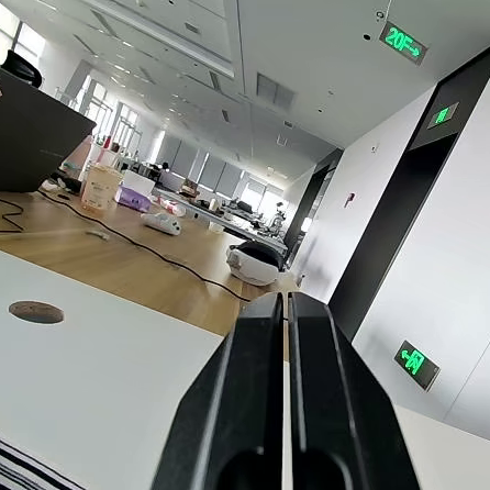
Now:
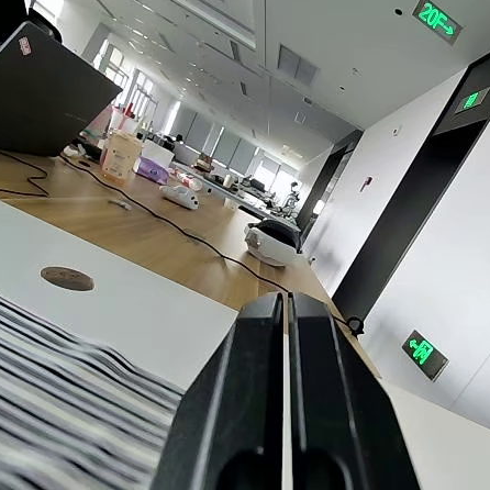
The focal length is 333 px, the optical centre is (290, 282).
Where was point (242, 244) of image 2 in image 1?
[224, 266]
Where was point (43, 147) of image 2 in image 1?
[19, 184]
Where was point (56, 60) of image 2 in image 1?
[28, 101]
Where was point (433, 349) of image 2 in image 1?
[424, 359]
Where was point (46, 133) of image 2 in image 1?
[21, 170]
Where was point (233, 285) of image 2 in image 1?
[212, 308]
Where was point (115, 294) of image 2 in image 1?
[85, 325]
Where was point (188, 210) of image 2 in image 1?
[170, 236]
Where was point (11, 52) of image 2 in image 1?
out of view
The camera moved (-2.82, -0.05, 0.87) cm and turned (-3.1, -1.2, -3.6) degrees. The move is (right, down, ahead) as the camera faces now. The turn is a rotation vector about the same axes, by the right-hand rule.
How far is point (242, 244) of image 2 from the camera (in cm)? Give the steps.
Same point in image 1: (224, 266)
Lens distortion: small
Without the rotation = (224, 266) rotated by (3.1, 1.2, 3.6) degrees = (233, 244)
Parallax in x = 233 - 242 = -9 px, too small to triangulate
Depth by eye ~ 95.2 cm
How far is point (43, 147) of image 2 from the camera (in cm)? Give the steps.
Same point in image 1: (19, 184)
Lens distortion: small
Without the rotation = (19, 184) rotated by (3.1, 1.2, 3.6) degrees = (33, 149)
Parallax in x = 33 - 43 = -10 px
Pixels from centre = 33 - 290 = -257 px
Depth = (focal length * move right - pixels from centre * move ahead) / parallax = (333 * (-2.82) - (-257) * 0.87) / (-10) = (-939.06 - (-223.59)) / (-10) = -715.47 / (-10) = 71.5 cm
